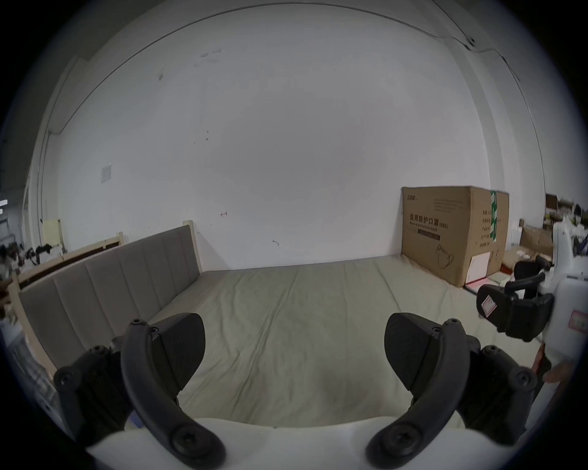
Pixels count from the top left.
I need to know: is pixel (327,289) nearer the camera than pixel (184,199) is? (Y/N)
Y
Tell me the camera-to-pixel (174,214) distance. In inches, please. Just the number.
42.9
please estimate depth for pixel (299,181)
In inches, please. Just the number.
41.9
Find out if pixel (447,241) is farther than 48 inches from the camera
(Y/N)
N
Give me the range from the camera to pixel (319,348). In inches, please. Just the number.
17.7
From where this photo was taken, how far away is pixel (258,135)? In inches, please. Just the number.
39.2
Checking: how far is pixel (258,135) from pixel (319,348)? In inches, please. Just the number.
46.2
